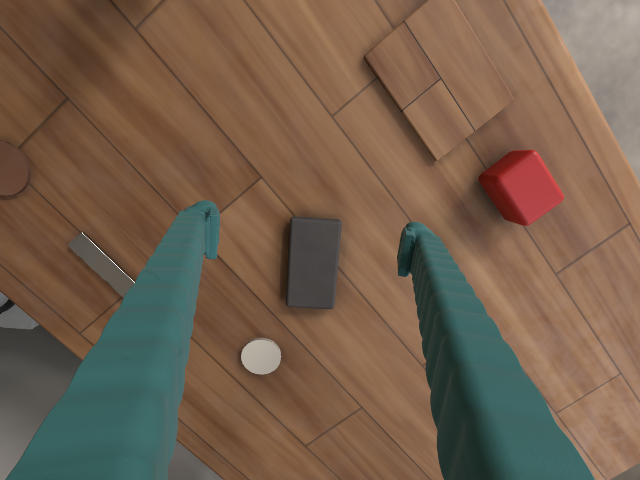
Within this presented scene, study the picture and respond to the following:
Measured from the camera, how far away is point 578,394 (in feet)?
1.709

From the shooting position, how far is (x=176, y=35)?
377mm

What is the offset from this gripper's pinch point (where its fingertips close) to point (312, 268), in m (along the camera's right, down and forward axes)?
(-0.001, 0.043, 0.132)

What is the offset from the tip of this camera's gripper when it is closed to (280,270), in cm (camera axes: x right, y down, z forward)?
(-4.8, 4.8, 15.1)

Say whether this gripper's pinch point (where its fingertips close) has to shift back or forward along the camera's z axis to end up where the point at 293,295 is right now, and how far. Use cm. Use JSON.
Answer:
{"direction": "forward", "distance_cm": 14.1}

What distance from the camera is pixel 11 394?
3.479 feet

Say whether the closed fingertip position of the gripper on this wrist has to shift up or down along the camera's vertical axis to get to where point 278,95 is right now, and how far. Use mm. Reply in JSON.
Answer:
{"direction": "up", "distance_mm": 177}

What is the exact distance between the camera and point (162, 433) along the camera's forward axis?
6.6 cm

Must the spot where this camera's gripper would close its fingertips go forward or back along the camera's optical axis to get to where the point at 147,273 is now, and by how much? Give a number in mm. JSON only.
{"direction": "back", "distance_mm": 170}

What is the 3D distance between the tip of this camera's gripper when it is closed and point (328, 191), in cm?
14.0

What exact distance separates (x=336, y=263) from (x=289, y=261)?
64mm

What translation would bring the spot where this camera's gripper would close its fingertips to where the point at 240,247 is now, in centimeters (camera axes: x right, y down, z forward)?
(-10.3, 1.4, 14.1)

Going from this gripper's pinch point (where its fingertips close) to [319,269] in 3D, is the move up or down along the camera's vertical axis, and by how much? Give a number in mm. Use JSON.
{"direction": "down", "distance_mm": 44}

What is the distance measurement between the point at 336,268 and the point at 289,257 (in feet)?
0.218

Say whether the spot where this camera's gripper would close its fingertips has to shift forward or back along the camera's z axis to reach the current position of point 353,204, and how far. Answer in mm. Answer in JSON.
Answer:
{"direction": "forward", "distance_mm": 130}

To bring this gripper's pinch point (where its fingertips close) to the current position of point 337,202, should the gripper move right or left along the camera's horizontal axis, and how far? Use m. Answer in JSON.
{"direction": "right", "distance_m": 0.033}

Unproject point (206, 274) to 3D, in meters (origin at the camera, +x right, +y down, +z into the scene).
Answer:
(-0.162, 0.049, 0.452)

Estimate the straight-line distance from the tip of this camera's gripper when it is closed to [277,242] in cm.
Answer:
14.9

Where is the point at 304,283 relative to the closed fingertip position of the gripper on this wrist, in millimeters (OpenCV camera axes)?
(-13, 64, 137)

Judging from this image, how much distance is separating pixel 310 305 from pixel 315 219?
4.86 inches
